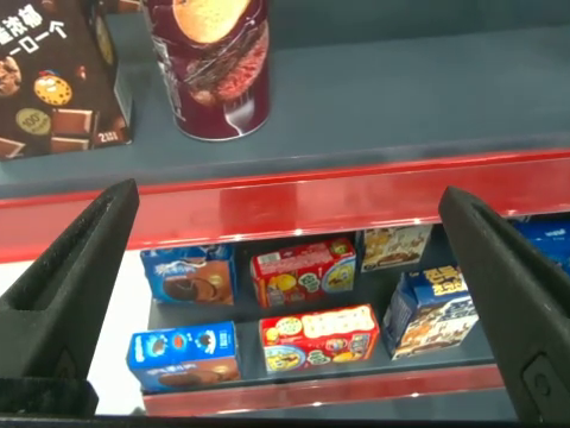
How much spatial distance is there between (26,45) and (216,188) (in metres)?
0.122

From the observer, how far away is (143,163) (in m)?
0.236

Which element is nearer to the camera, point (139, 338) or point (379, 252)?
point (139, 338)

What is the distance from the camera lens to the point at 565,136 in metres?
0.246

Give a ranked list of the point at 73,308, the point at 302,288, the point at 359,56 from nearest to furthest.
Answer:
the point at 73,308 < the point at 359,56 < the point at 302,288

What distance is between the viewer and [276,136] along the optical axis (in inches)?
9.86

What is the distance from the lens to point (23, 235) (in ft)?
0.743

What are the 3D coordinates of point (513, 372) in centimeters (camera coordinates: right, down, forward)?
(5.3, 3.7, 9.2)

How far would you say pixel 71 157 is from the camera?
0.786ft

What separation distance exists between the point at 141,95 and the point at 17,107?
89 millimetres

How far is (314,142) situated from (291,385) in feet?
1.382

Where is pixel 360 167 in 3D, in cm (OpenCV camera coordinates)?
(4.6, -2.9, 24.1)

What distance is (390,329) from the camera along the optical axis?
55.7 centimetres

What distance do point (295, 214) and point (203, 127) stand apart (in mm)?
79

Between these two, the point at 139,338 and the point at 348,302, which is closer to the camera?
the point at 139,338

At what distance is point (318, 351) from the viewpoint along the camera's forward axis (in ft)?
1.732

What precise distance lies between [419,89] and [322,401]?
465mm

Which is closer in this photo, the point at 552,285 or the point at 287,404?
the point at 552,285

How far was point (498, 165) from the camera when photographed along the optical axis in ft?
0.799

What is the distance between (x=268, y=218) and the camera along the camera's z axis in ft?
0.794

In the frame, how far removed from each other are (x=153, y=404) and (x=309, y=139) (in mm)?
475

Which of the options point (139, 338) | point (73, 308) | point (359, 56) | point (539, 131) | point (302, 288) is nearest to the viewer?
point (73, 308)

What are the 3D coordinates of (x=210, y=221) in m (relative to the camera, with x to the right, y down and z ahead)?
(-0.046, 0.005, 0.239)
